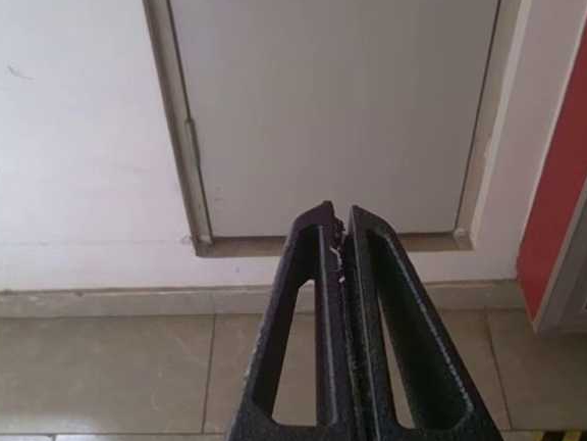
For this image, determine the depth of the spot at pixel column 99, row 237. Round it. Estimated at 132 cm.
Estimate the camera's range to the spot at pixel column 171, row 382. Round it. It's 135 cm away.
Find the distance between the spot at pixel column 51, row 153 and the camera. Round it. I'd estimate 117 cm.
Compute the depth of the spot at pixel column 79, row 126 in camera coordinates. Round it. Looks like 113 cm.
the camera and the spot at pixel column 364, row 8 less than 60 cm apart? no
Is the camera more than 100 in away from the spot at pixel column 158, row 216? no
